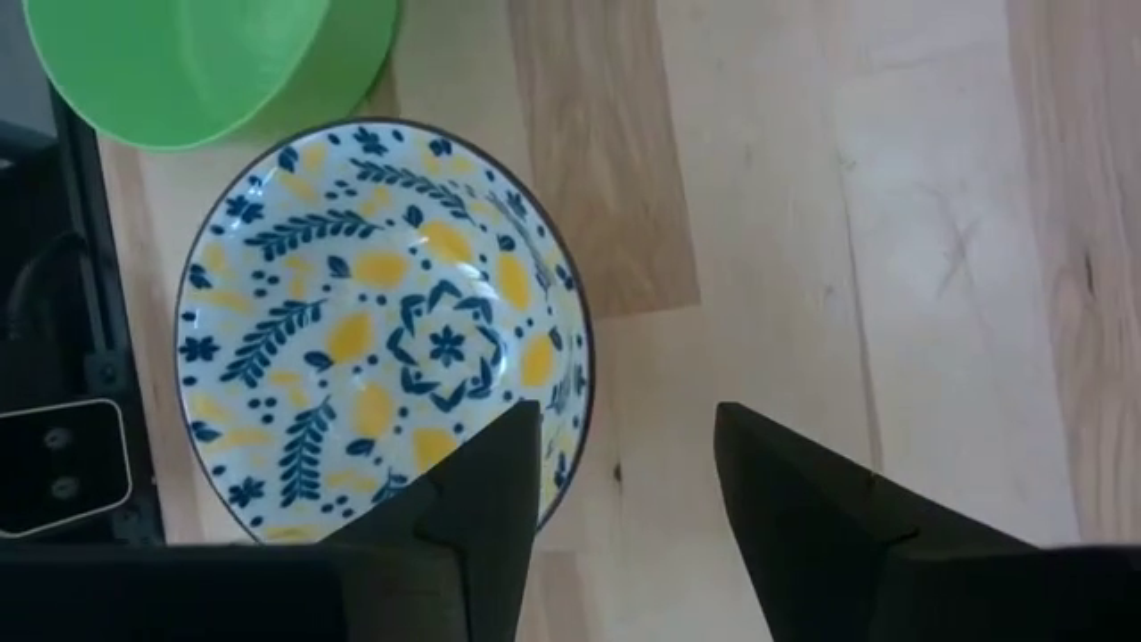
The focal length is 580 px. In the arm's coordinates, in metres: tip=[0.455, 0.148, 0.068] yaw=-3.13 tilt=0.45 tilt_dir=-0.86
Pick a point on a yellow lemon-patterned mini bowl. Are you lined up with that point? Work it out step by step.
Yellow lemon-patterned mini bowl: pixel (382, 318)
Where the gripper would land: (678, 383)
Error right in the image ≈ -0.097 m
Error up in the image ≈ 0.019 m
Image right, in the arm's axes = (cos(yaw), sin(yaw)) = (cos(-3.13), sin(-3.13)) = (-1.000, -0.012)
Image up, in the arm's axes = (-sin(yaw), cos(yaw)) = (0.012, -1.000)
Move = error right × image right + error up × image up = -0.097 × (-1.000, -0.012) + 0.019 × (0.012, -1.000) = (0.097, -0.018) m
Target = tip + move = (0.455, 0.148) + (0.097, -0.018) = (0.552, 0.130) m
Length of the move = √(0.097² + (-0.018)²) = 0.099 m
Lined up (within 0.02 m)? 0.099 ≥ 0.02, so no
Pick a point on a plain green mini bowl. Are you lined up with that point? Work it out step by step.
Plain green mini bowl: pixel (184, 74)
Where the gripper would land: (678, 383)
Error right in the image ≈ -0.183 m
Error up in the image ≈ 0.110 m
Image right, in the arm's axes = (cos(yaw), sin(yaw)) = (cos(-3.13), sin(-3.13)) = (-1.000, -0.012)
Image up, in the arm's axes = (-sin(yaw), cos(yaw)) = (0.012, -1.000)
Move = error right × image right + error up × image up = -0.183 × (-1.000, -0.012) + 0.110 × (0.012, -1.000) = (0.184, -0.108) m
Target = tip + move = (0.455, 0.148) + (0.184, -0.108) = (0.639, 0.040) m
Length of the move = √(0.184² + (-0.108)²) = 0.213 m
Lined up (within 0.02 m)? 0.213 ≥ 0.02, so no
